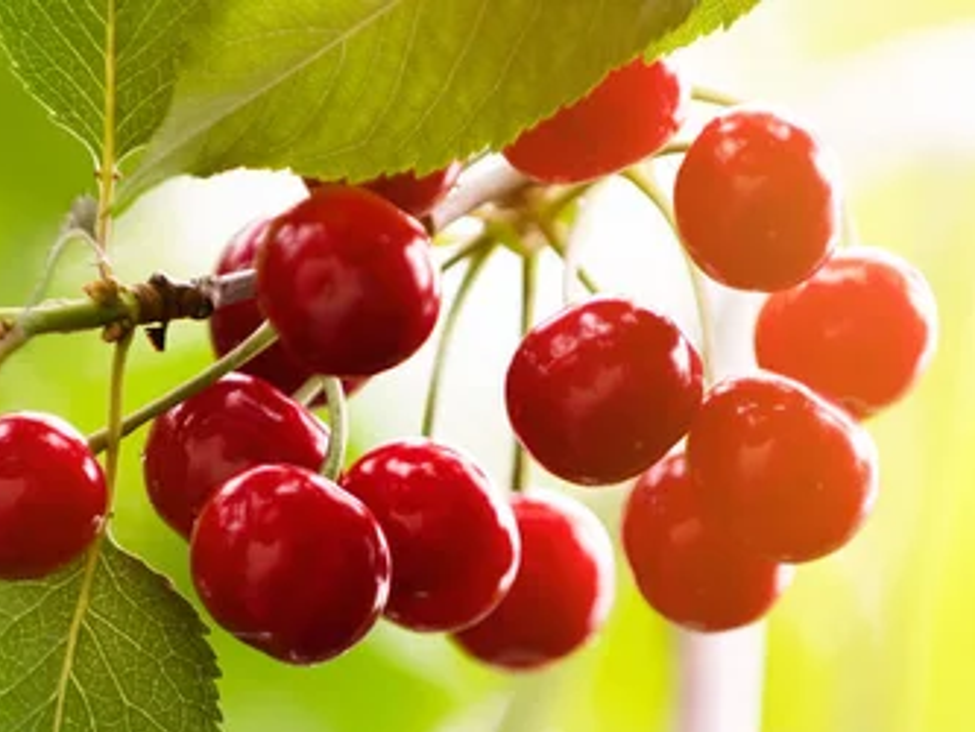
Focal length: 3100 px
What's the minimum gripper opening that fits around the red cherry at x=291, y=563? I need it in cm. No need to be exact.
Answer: 2
